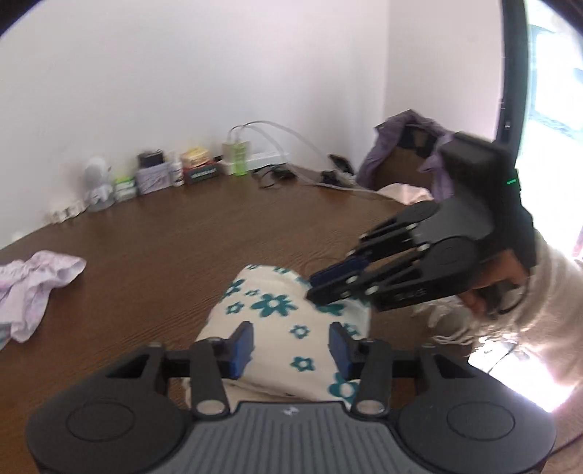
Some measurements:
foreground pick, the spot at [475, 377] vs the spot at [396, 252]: The spot at [475, 377].
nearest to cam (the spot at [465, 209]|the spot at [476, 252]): The spot at [476, 252].
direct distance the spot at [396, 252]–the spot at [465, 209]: 7.6 centimeters.
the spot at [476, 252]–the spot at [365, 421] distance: 13.7 centimeters.
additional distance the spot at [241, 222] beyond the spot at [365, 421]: 38.2 centimeters.
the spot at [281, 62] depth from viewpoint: 72.2 centimeters.
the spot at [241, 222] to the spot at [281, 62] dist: 66.9 centimeters.
